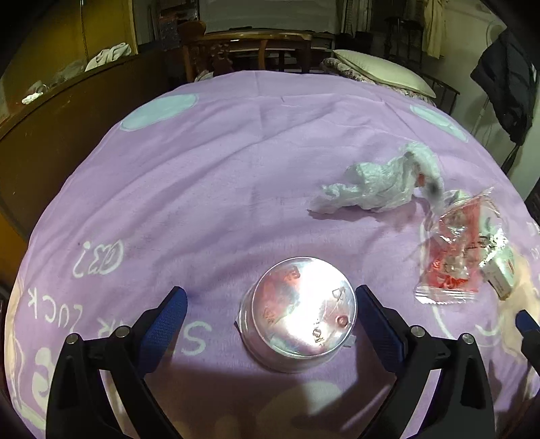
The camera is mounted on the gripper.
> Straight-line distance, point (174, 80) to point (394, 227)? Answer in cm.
137.2 cm.
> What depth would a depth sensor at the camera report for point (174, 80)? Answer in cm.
91.6 cm.
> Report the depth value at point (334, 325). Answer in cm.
8.0 cm.
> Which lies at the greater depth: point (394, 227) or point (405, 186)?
Point (394, 227).
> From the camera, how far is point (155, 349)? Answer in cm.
6.7 cm.
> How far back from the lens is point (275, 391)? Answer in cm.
7.6 cm.
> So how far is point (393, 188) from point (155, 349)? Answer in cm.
14.8 cm.
